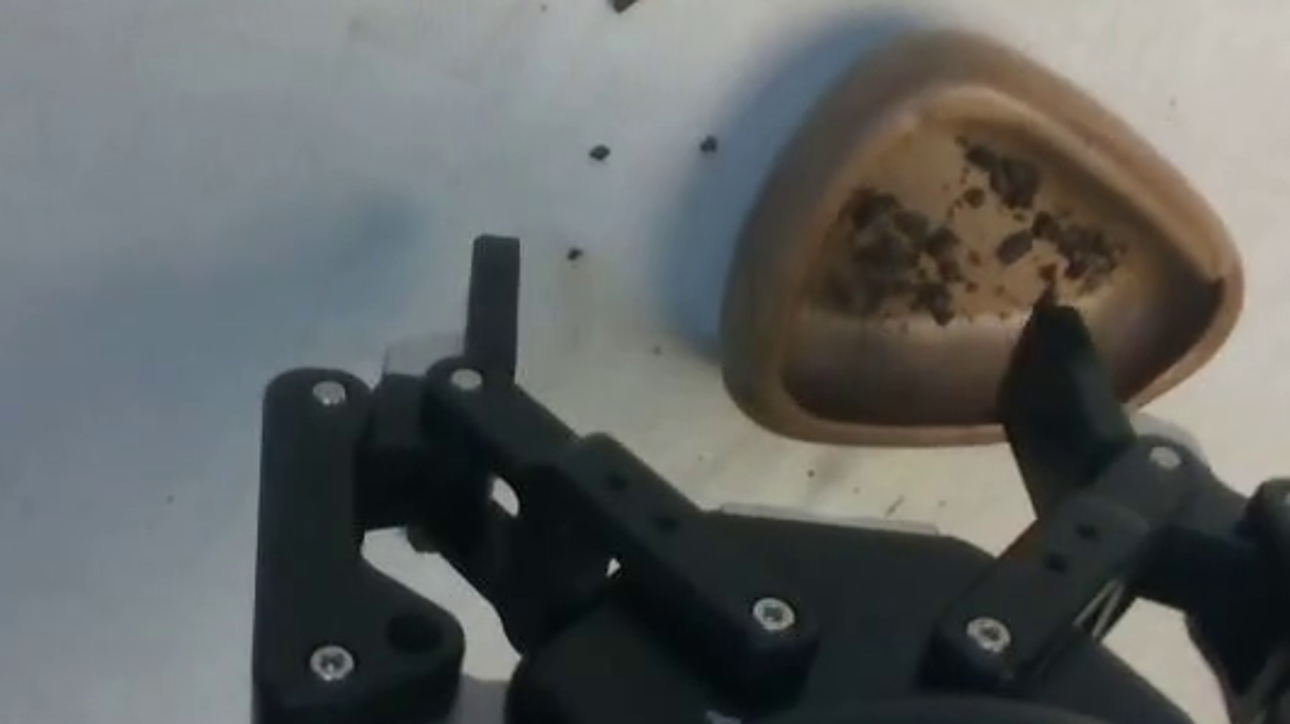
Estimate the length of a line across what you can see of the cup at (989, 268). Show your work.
Physical span ≈ 7.3 cm
Endpoints: (879, 445), (1094, 101)
Apparent span = √((1094 − 879)² + (445 − 101)²) = 406 px
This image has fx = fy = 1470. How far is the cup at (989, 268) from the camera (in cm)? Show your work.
Distance from the camera = focal length × physical span / apparent span = 1470 × 7.3 / 406 = 26.4 cm
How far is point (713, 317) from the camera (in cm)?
28.3
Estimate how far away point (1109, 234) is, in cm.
26.6
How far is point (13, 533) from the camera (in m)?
0.300
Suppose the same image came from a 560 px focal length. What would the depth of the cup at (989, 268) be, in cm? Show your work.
Distance from the camera = focal length × physical span / apparent span = 560 × 7.3 / 406 = 10.1 cm
